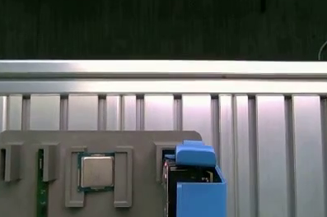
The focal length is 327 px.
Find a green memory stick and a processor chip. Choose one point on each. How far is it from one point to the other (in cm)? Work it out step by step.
Green memory stick: pixel (40, 210), depth: about 30.5 cm
Processor chip: pixel (96, 170), depth: about 31.9 cm
Offset in the image plane: about 6.2 cm
Depth offset = 31.9 - 30.5 = 1.4 cm
Straight-line distance = sqrt(offset in the image plane^2 + depth offset^2) = sqrt(6.2^2 + 1.4^2) = 6.4 cm
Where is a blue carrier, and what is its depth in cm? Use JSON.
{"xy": [198, 205], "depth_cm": 12.5}
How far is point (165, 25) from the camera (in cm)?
119.2
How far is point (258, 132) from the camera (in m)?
0.345
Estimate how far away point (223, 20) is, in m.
1.206
